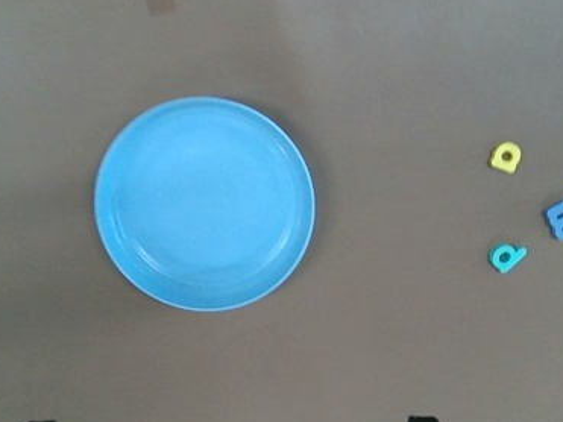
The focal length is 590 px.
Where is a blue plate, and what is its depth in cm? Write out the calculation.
Pixel: (202, 196)
Edge pixels: (94, 204), (314, 204)
Size in pixels = 314 - 94 = 220 px
Actual size ≈ 19.8 cm
Distance from the camera = focal length · actual size / size in pixels = 590 · 19.8 / 220 = 53.1 cm
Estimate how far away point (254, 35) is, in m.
0.520
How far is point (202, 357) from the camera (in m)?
0.591
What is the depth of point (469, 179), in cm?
55.6
